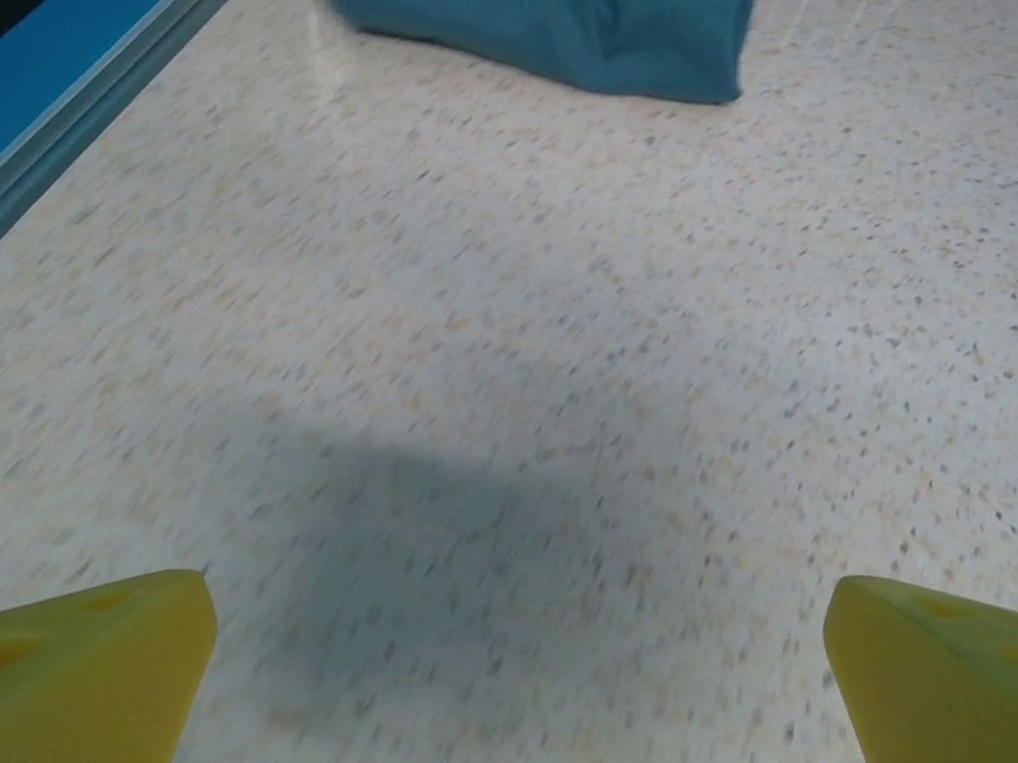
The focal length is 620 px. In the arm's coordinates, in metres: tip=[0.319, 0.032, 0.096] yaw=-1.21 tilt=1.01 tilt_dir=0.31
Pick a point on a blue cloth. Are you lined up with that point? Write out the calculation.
Blue cloth: pixel (659, 48)
Going straight down, the gripper lands at: (491, 669)
Gap right in the image ≈ 0.065 m
Gap up in the image ≈ 0.243 m
Image right, in the arm's axes = (cos(yaw), sin(yaw)) = (cos(-1.21), sin(-1.21)) = (0.353, -0.936)
Image up, in the arm's axes = (-sin(yaw), cos(yaw)) = (0.936, 0.353)
Move = gap right × image right + gap up × image up = 0.065 × (0.353, -0.936) + 0.243 × (0.936, 0.353) = (0.250, 0.025) m
New position = tip + move = (0.319, 0.032) + (0.250, 0.025) = (0.569, 0.057) m
Length of the move = √(0.250² + 0.025²) = 0.251 m
Lined up (within 0.02 m)? 0.251 ≥ 0.02, so no
